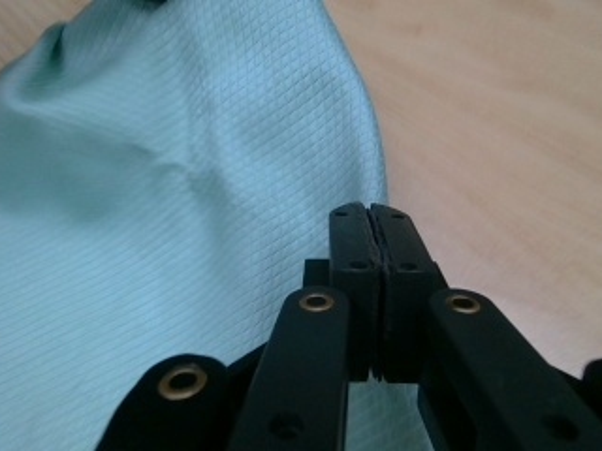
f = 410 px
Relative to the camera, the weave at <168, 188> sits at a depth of 16.0 cm.
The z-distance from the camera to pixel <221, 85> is 15.0 cm.
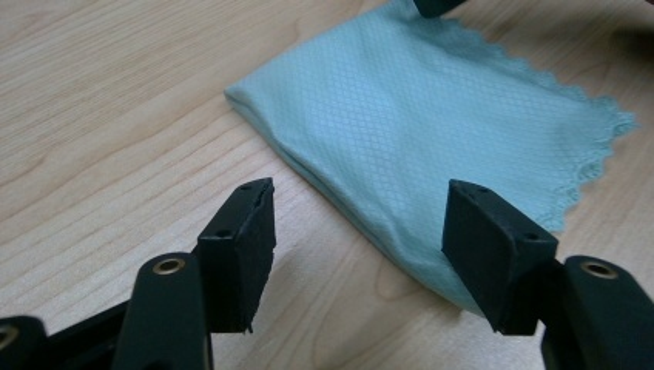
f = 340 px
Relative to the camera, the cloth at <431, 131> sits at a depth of 14.1 cm.
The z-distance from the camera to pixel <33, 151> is 13.5 cm.
